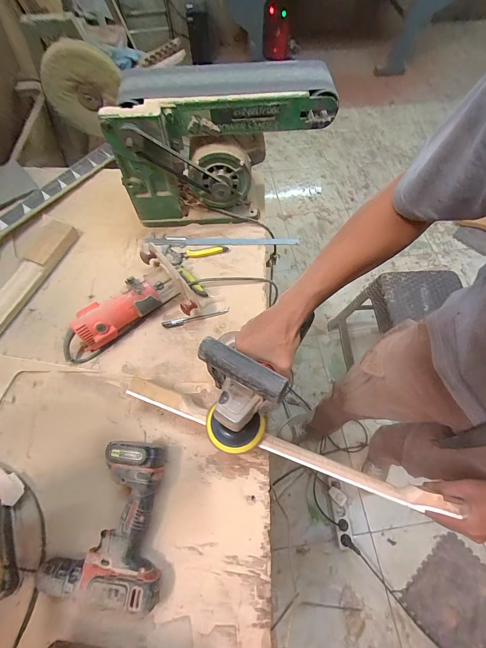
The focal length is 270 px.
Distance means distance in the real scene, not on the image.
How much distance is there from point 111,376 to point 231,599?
41.8cm

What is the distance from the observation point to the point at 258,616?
39.9 centimetres

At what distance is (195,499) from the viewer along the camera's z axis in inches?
18.28

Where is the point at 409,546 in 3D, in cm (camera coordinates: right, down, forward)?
(60.0, 80.3, 99.0)

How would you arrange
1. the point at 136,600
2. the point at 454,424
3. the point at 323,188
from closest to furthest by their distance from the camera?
1. the point at 136,600
2. the point at 454,424
3. the point at 323,188

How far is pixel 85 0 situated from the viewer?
5.018ft

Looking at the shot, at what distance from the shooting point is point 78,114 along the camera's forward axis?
94.4 cm

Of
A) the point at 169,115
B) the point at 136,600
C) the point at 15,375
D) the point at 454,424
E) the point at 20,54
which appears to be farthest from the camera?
the point at 20,54

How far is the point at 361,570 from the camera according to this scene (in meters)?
0.963

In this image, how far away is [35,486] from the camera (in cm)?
46.9

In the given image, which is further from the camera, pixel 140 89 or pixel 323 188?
pixel 323 188

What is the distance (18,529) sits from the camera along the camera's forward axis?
445 mm

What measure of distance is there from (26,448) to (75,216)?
54.2 cm

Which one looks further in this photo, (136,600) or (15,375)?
(15,375)

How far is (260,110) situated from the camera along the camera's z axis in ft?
1.635

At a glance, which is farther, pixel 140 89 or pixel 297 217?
pixel 297 217

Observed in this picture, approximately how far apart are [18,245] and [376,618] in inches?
61.10

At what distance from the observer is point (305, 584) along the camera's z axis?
945 mm

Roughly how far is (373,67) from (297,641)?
3081 mm

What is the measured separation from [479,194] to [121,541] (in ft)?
1.987

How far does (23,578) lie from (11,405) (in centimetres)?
28.1

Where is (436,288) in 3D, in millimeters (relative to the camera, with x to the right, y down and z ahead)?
(638, -116, 903)

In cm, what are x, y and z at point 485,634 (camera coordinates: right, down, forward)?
(78.8, 100.9, 89.3)
